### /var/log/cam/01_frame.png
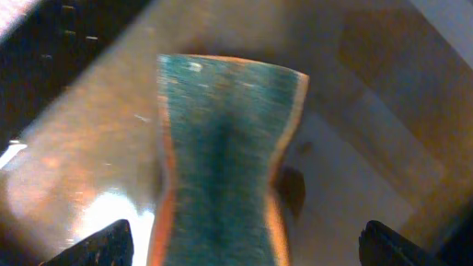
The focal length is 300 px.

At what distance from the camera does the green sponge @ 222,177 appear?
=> 0.10 metres
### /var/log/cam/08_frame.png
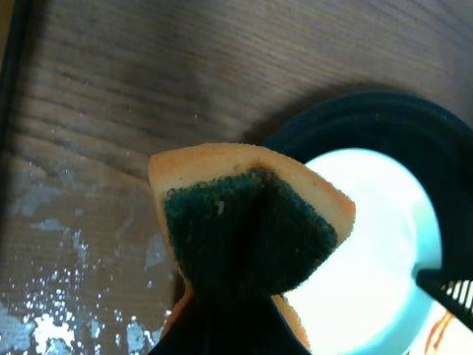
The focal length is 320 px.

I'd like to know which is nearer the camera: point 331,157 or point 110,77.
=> Point 110,77
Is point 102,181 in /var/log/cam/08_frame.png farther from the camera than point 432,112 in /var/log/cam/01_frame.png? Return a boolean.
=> True
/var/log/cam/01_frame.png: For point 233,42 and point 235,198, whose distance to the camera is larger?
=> Point 233,42
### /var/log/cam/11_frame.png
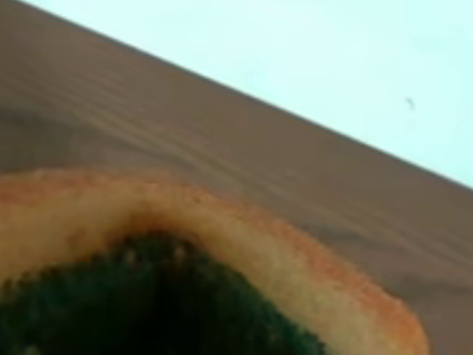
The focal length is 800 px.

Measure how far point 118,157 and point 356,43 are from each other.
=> 0.14 metres
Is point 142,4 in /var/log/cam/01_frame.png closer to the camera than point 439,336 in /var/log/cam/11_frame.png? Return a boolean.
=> True
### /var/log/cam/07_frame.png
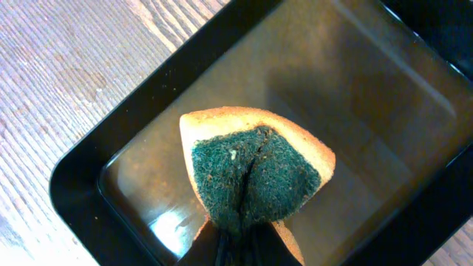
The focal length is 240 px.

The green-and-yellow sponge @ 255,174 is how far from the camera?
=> 0.08 metres
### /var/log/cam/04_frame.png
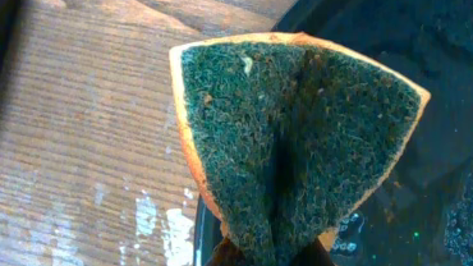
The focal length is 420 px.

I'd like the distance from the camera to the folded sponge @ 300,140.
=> 0.08 metres
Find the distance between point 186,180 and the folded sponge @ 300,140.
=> 0.15 metres
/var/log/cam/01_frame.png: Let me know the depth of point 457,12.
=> 0.14 metres
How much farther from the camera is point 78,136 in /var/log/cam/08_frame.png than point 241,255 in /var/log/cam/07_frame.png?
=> 0.13 metres
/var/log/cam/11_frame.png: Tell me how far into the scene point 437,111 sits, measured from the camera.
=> 0.48 metres
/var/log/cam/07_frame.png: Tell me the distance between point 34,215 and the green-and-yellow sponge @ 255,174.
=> 0.21 metres
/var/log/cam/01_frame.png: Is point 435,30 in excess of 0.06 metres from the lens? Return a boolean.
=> True
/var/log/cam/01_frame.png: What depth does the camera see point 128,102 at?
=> 0.13 metres
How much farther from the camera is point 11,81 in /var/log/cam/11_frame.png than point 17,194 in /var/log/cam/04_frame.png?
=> 0.19 metres
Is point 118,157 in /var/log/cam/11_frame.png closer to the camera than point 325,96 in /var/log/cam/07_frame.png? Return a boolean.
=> False
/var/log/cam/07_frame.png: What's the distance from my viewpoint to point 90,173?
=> 0.18 metres
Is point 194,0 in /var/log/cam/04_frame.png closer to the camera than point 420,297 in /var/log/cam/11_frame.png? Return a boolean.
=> True
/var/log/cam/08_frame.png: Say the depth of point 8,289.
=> 0.19 metres
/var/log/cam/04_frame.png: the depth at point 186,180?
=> 0.22 metres
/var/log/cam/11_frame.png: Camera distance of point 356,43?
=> 0.44 metres
